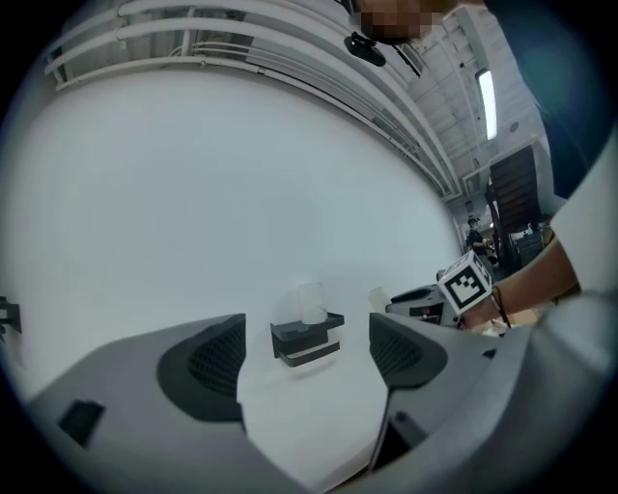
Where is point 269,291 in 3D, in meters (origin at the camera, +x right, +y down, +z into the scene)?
(-0.098, 0.117, 0.353)

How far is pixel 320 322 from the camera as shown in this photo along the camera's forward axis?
32.0 centimetres

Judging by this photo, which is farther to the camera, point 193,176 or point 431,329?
point 193,176

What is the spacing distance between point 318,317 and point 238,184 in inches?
16.90

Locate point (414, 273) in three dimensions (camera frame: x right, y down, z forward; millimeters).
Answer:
(659, 172, 774)

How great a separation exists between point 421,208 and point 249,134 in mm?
1564

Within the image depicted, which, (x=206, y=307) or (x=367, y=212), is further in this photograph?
(x=367, y=212)

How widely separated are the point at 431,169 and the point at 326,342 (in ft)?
8.99

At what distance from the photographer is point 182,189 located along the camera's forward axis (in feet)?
0.98

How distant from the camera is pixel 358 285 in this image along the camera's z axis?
509 millimetres

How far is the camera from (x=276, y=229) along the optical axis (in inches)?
16.13

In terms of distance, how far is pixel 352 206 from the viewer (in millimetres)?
618

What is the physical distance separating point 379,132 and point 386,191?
2.580 feet

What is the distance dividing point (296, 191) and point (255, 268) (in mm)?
296

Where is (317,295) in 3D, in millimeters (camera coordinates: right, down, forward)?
(22, 125, 352)

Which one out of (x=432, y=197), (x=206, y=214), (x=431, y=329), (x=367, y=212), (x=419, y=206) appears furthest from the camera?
(x=432, y=197)

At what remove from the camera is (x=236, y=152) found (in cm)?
40.7

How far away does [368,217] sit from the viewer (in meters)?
0.66

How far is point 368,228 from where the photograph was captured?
63.1 centimetres

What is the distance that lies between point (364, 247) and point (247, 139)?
625 millimetres

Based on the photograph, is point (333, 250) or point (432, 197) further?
point (432, 197)

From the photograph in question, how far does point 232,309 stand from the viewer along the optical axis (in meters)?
0.30

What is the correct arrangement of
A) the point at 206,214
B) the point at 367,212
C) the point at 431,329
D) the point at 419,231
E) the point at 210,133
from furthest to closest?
the point at 419,231, the point at 367,212, the point at 210,133, the point at 206,214, the point at 431,329
